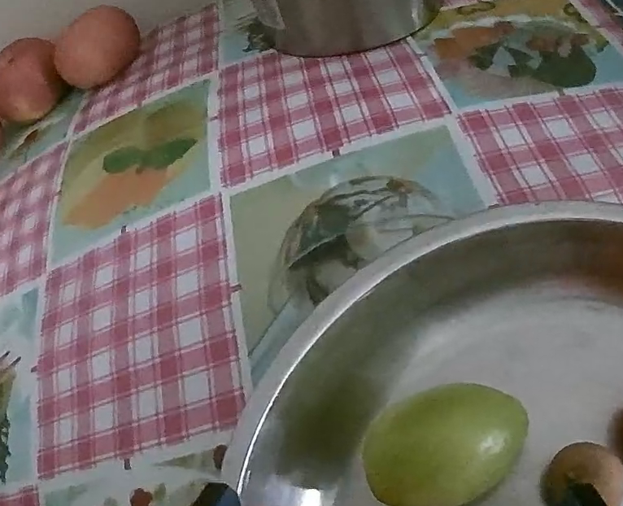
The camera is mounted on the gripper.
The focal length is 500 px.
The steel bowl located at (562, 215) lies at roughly 0.161 m from the camera.
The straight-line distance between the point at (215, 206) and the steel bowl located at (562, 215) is 0.169 m.
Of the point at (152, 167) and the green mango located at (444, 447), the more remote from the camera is the point at (152, 167).
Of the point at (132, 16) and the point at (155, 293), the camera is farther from the point at (132, 16).
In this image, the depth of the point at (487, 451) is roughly 0.130 m.
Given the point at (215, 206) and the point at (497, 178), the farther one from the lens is the point at (215, 206).
